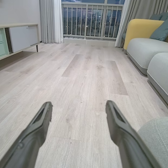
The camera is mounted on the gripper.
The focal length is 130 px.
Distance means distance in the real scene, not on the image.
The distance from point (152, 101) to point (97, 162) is 0.82 m.
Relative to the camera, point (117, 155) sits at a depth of 0.73 m.
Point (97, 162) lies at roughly 0.69 m from the camera.
